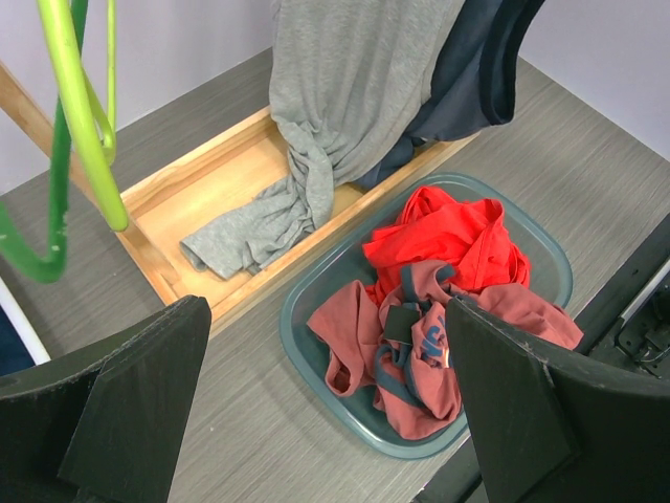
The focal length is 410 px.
Query: is the spot at 149,447 further away than 6cm from cam
Format: JSON
Result: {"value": true}
Query: is the spot at 592,209 further away than 30cm from cam
Format: JSON
Result: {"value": true}
Query: is the spot at 463,48 further away than 60cm from cam
Format: JSON
Result: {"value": false}
Query: is the spot at 363,328 further away than 22cm from cam
Format: JSON
Result: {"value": true}
Query: is the spot at 318,391 further away than 70cm from cam
Format: JSON
Result: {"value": false}
Query: is the spot at 183,275 further away than 90cm from cam
Format: JSON
Result: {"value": false}
Query: Please verify whether the lens is less than 100cm from the spot at 26,71. Format: JSON
Result: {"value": true}
